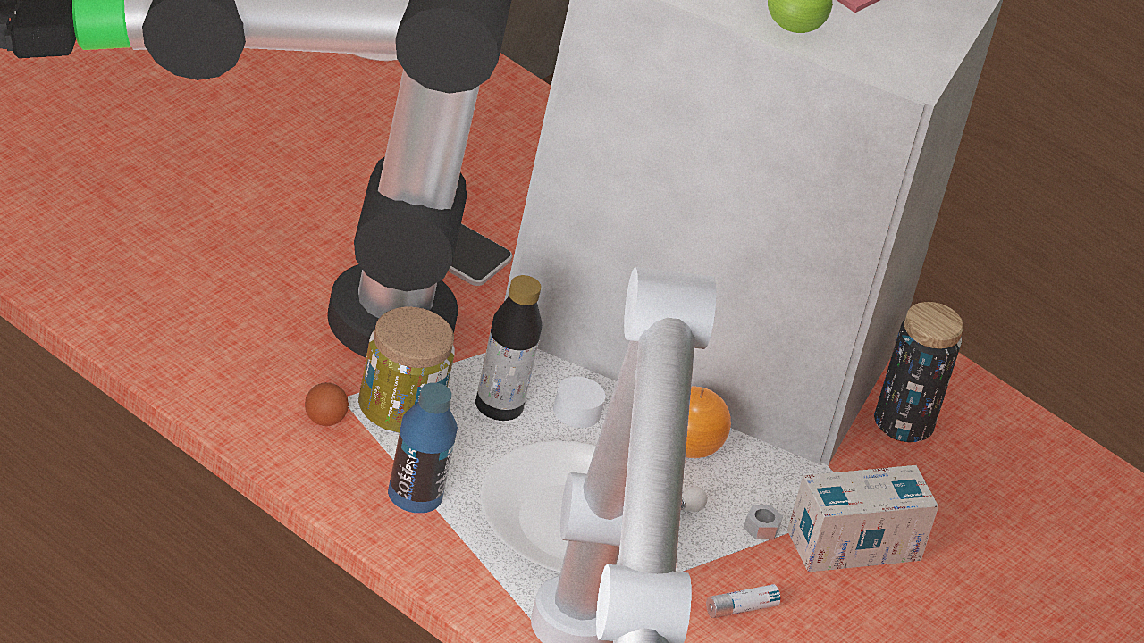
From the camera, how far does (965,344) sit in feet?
18.846

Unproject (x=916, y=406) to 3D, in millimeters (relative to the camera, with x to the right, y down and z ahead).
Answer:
(346, 86, 4066)

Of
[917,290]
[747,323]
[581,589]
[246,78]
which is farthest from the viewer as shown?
[917,290]

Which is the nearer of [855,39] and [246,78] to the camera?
[855,39]

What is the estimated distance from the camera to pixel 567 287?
4053 mm

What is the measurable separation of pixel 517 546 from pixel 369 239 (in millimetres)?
349

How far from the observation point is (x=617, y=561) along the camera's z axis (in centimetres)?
388.0

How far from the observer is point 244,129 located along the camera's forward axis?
169.48 inches

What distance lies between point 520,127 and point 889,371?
560 millimetres

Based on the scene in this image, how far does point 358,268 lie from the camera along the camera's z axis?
4.106m

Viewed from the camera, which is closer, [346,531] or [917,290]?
[346,531]

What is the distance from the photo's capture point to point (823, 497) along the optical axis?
12.801ft

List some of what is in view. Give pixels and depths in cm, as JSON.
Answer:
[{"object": "ball", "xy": [326, 404], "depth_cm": 393.8}, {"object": "bulb", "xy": [693, 499], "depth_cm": 395.0}]

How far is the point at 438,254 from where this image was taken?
397.0cm

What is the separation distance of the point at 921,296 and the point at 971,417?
5.463 feet

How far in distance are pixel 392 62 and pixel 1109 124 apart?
6.725 ft

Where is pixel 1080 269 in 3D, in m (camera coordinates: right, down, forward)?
(0.746, -0.077, 5.926)

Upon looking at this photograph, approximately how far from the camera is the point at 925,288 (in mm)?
5827
